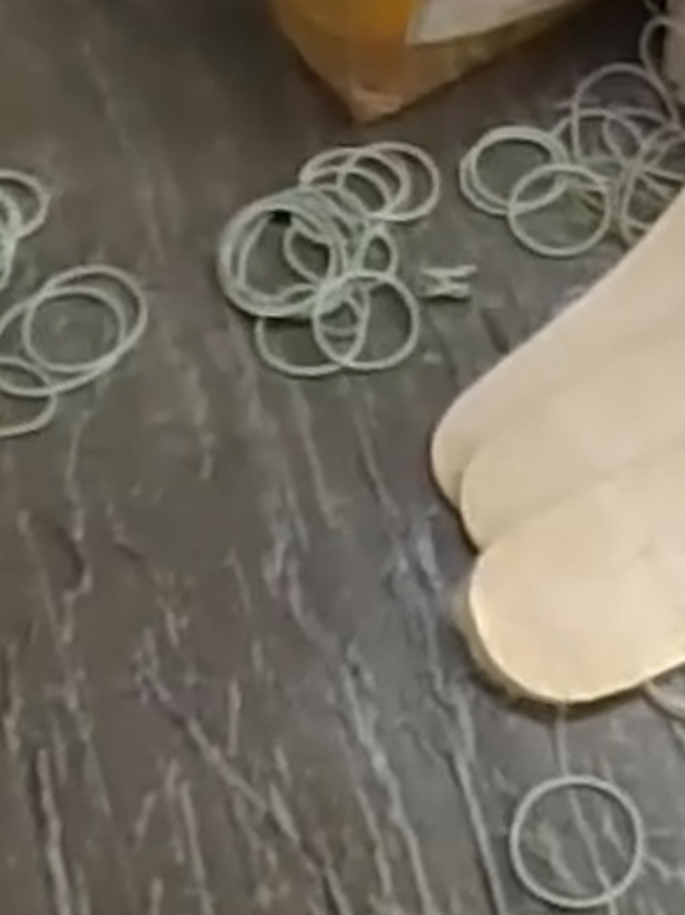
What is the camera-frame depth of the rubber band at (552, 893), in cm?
52.5
